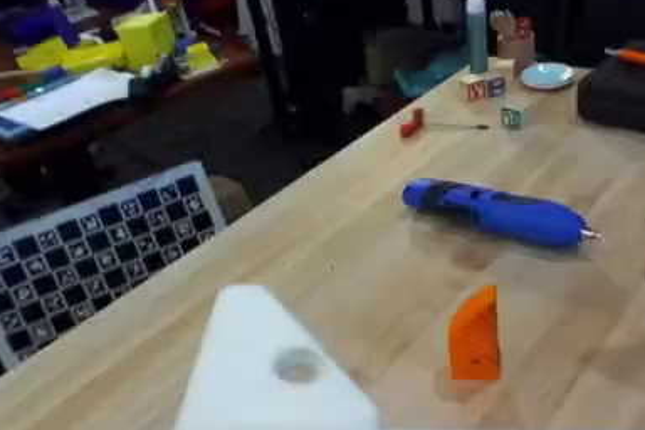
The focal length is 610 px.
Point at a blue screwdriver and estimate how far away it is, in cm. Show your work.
Position in the image: (494, 212)
Edge pixels: (403, 188), (595, 236)
Size in pixels = √((595 − 403)² + (236 − 188)²) = 198 px
True size ≈ 22.0 cm
Distance = focal length × true size ÷ size in pixels = 610 × 22.0 ÷ 198 = 67.8 cm
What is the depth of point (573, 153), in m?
0.785
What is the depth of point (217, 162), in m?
2.862
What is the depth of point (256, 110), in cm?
331.3
